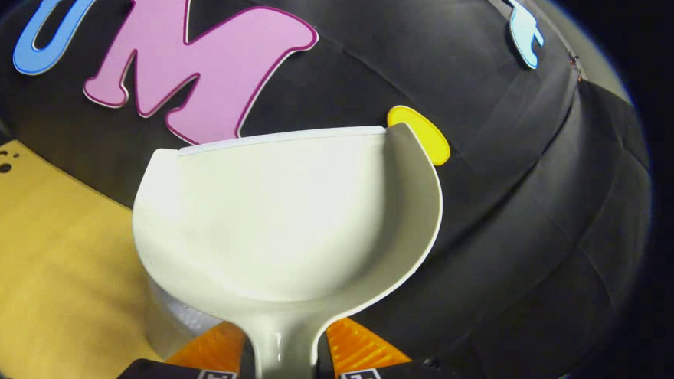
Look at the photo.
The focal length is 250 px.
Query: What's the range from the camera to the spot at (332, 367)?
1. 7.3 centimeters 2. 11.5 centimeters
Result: 1.
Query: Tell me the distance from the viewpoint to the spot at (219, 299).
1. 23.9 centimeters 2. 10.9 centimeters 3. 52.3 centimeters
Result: 2.
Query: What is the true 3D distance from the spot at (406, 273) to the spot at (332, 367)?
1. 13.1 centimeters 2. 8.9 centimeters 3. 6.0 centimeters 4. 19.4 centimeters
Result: 3.
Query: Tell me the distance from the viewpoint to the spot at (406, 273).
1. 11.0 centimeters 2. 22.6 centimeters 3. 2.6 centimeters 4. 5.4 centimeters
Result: 1.
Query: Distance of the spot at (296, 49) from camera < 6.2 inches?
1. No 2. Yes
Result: 1.
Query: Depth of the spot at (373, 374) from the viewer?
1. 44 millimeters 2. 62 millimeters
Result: 2.
